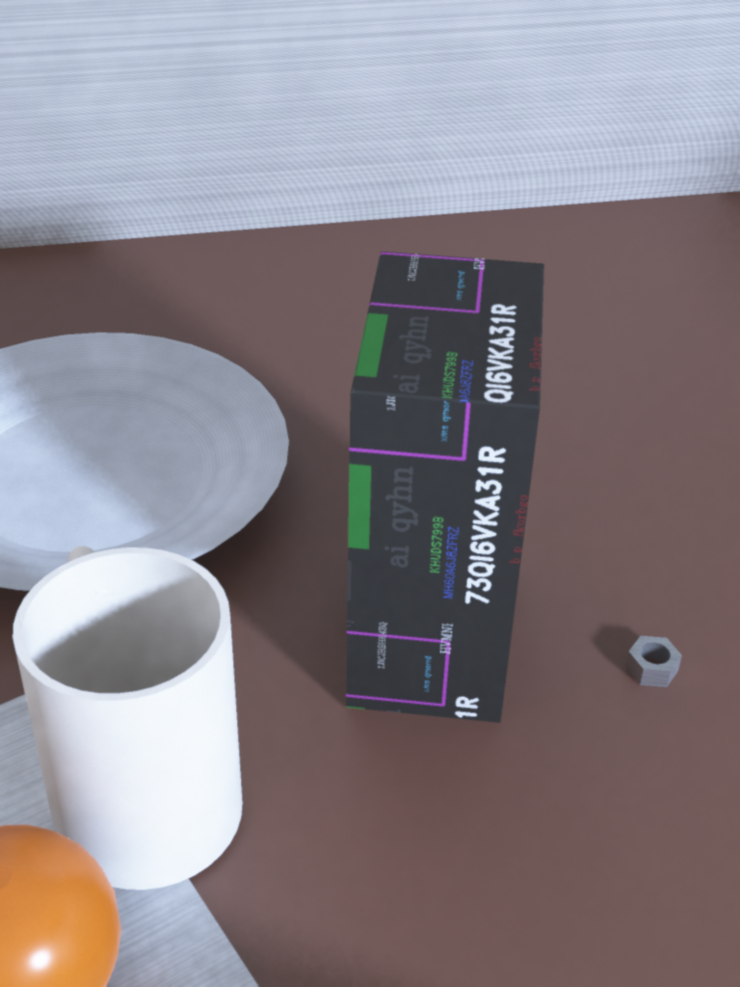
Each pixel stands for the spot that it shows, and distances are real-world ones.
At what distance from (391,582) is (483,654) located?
0.165 ft

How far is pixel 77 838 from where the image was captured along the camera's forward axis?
18.77 inches

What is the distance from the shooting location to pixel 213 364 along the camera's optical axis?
71.1 centimetres

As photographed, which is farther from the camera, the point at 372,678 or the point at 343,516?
the point at 343,516

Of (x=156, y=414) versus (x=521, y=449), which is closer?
(x=521, y=449)

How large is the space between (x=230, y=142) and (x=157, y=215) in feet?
0.216

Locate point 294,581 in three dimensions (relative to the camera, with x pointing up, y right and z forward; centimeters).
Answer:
(-4.0, -3.4, 61.5)

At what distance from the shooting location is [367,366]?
1.527ft

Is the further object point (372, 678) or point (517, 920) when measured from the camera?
point (372, 678)

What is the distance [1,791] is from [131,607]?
0.096 metres

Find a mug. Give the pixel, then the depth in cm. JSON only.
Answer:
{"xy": [144, 745], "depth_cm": 43.7}

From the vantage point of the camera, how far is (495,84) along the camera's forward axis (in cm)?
83.0

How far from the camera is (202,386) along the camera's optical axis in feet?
2.314

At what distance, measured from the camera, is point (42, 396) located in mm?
706

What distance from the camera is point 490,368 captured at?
0.466m

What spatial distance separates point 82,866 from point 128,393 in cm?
32.9

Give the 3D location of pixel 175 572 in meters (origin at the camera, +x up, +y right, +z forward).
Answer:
(-0.028, -0.068, 0.475)

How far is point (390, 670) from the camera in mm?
540
